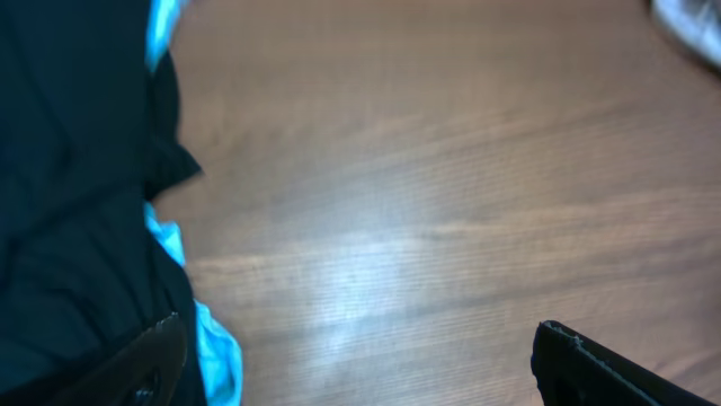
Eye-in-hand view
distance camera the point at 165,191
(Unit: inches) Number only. 12.7
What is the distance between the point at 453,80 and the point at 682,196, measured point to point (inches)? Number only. 11.7
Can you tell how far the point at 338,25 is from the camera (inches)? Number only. 16.7
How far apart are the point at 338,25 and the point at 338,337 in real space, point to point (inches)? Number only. 13.4
